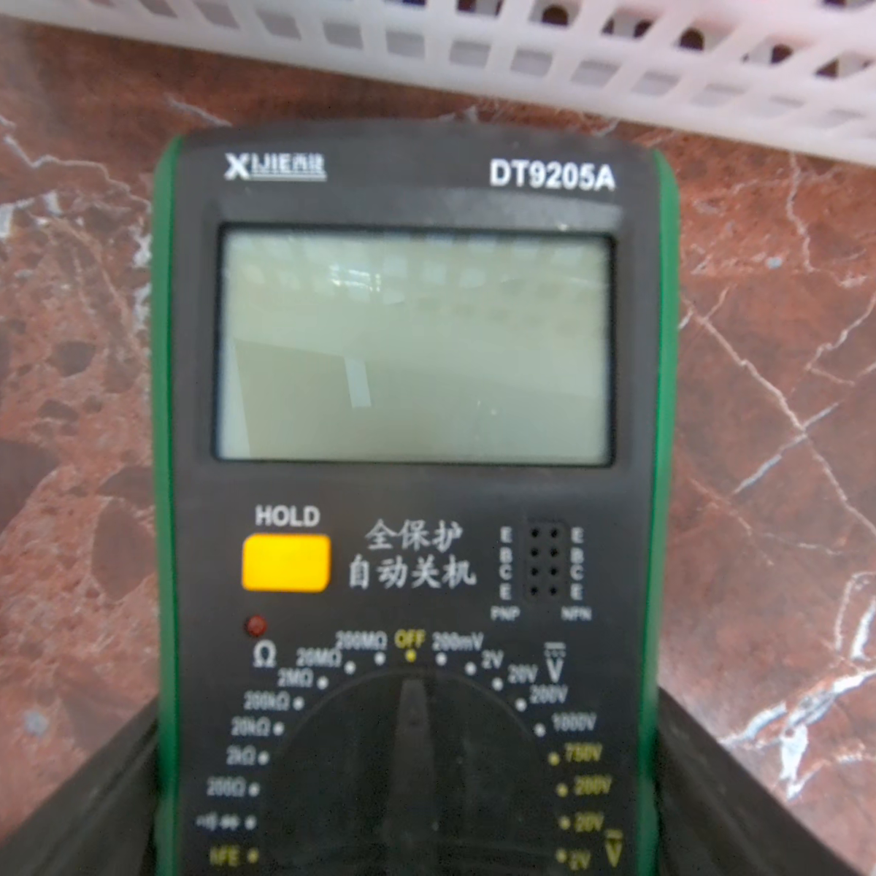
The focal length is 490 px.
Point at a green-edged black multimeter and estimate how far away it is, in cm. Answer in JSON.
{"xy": [410, 341], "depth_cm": 7.8}
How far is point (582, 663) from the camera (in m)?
0.076
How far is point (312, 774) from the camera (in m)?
0.073
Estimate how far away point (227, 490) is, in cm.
7.4
